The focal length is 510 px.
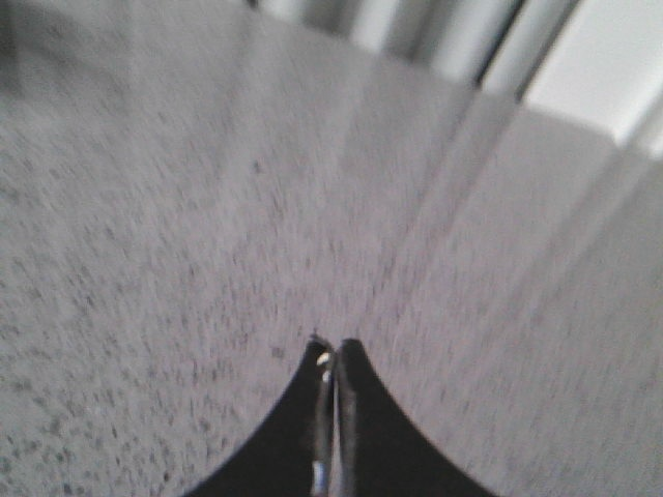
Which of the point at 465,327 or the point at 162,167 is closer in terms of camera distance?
the point at 465,327

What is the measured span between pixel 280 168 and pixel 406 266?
0.112 metres

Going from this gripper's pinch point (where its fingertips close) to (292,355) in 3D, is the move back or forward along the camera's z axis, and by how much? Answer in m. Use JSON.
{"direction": "forward", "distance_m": 0.112}

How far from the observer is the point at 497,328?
284mm

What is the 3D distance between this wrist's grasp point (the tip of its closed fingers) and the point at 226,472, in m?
0.052

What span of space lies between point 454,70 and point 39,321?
0.555m

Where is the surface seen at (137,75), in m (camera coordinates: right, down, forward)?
(-0.153, -0.125, 0.393)

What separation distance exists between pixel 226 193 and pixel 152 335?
0.373ft

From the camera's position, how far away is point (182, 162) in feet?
1.047

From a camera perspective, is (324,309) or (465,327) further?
(465,327)

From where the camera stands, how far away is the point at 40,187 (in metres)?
0.266

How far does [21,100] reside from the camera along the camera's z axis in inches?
12.68

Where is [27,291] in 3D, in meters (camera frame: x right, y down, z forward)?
(-0.131, 0.023, 0.217)

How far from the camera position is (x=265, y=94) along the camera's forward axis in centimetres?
43.2

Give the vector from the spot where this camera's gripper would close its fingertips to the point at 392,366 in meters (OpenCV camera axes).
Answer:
(0.026, 0.029, 0.124)

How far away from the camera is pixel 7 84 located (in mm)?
332

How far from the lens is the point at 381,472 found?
0.218 feet

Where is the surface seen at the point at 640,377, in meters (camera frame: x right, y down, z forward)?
(0.171, 0.078, 0.286)

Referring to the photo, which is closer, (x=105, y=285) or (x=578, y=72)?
(x=105, y=285)

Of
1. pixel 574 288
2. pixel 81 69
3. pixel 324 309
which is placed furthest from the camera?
pixel 81 69

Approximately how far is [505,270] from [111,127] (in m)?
0.270

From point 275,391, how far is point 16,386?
95 millimetres

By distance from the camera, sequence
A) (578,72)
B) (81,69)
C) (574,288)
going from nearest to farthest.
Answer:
(574,288) → (81,69) → (578,72)

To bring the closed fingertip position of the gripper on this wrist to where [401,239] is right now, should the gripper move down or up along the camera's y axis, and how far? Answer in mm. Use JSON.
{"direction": "up", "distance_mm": 30}

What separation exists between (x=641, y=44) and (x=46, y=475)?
0.649 m

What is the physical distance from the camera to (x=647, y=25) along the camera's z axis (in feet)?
1.795

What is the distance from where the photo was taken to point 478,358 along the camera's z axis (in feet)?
0.859
